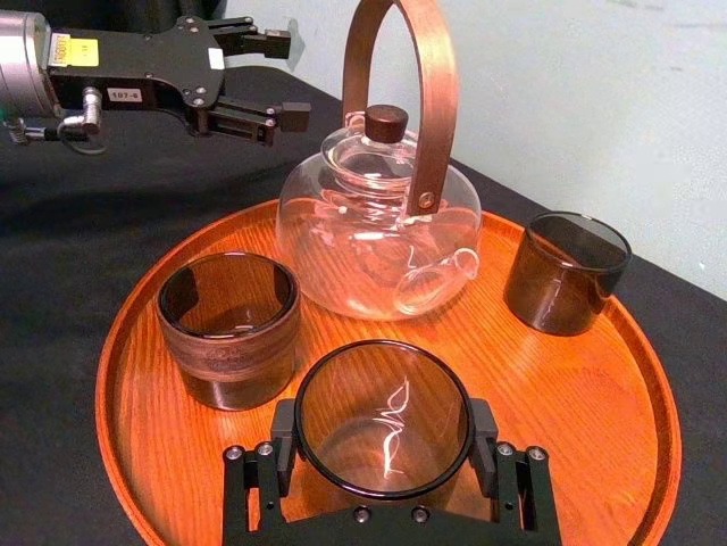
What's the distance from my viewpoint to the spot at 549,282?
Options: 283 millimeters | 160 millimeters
283 millimeters
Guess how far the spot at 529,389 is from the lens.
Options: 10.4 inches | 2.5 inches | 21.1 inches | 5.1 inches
10.4 inches
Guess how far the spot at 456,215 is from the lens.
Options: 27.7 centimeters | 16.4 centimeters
27.7 centimeters
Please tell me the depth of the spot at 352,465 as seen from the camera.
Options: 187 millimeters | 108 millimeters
187 millimeters
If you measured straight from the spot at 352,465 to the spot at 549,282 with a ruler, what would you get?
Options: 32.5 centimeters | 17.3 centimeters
17.3 centimeters
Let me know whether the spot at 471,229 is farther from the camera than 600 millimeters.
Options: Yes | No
No
